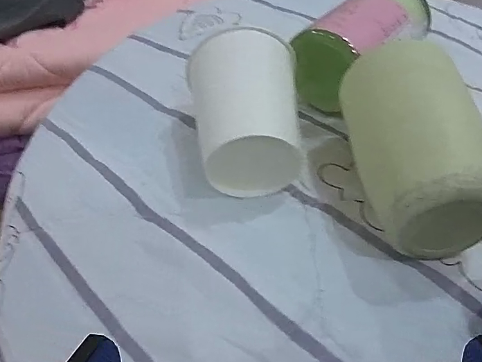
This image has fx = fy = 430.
How wide does the hand have to open to take the white paper cup seen at (242, 72), in m? No need to be exact. Reply in plain English.
The white paper cup seen at (242, 72) has a width of 0.05 metres.

Which of these two is further from the camera: the pale green cup seen at (422, 150), the can seen at (384, 12)? Reply in plain English.
Between the pale green cup seen at (422, 150) and the can seen at (384, 12), the object deeper in the scene is the can.

What is the depth value of the white paper cup seen at (242, 72), in m? No need to be exact. Reply in plain English.
The white paper cup seen at (242, 72) has a depth from the camera of 0.22 metres.

